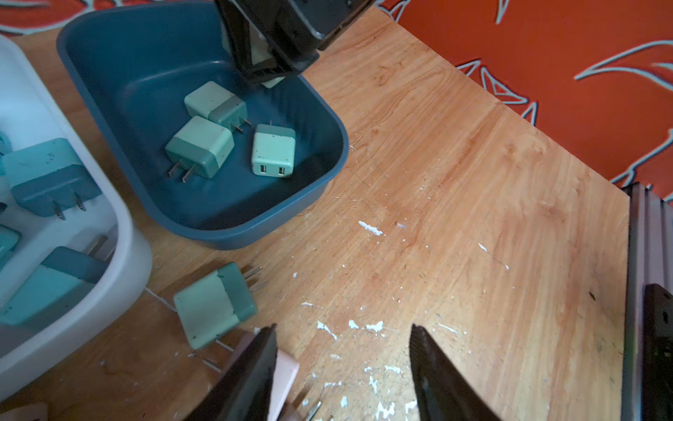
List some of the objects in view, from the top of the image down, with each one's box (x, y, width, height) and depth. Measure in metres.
- dark blue bin: [57, 1, 291, 248], 0.250 m
- teal charger: [184, 81, 65, 51], 0.241 m
- teal charger: [165, 116, 69, 66], 0.217 m
- teal charger: [251, 124, 45, 54], 0.235 m
- teal charger: [174, 262, 84, 87], 0.167 m

